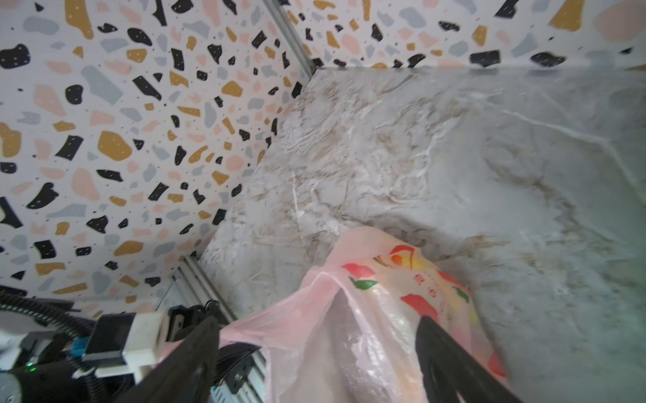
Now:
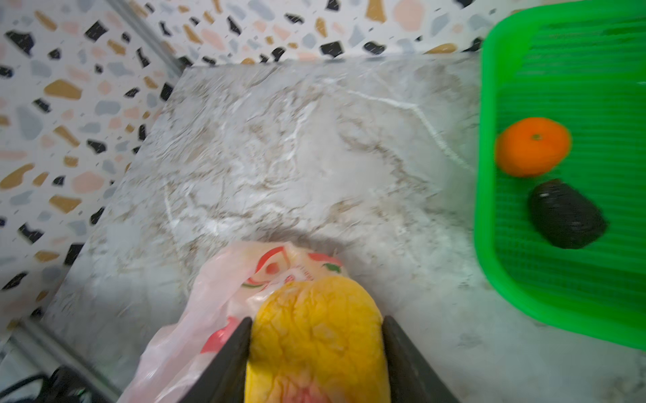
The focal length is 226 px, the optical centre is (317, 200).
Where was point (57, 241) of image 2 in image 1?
[211, 205]
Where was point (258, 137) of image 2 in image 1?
[386, 148]
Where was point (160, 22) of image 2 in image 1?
[307, 28]
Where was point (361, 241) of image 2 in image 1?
[502, 287]
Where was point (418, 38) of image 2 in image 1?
[625, 51]
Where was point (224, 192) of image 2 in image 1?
[347, 196]
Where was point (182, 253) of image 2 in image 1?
[305, 242]
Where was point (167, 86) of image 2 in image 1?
[298, 84]
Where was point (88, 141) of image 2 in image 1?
[240, 130]
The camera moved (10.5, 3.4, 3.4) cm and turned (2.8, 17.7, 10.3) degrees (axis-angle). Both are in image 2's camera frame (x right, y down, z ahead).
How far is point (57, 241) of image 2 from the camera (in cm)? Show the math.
Same point in image 1: (211, 205)
Lens distortion: small
Without the rotation = (211, 205) rotated by (-2.8, -17.7, -10.3) degrees = (112, 249)
Disparity in x = 112 - 57 = 55 px
Pixels from centre = 112 - 317 = -205 px
Depth = (focal length * move right - pixels from centre * move ahead) / disparity = (226 * 10.5 - (-205) * 3.4) / 55 = (2373 - (-697)) / 55 = 3070 / 55 = 55.8 cm
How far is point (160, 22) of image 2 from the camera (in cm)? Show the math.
Same point in image 1: (307, 28)
Lens distortion: small, but non-square pixels can throw off triangulation
Depth by eye ≈ 61.1 cm
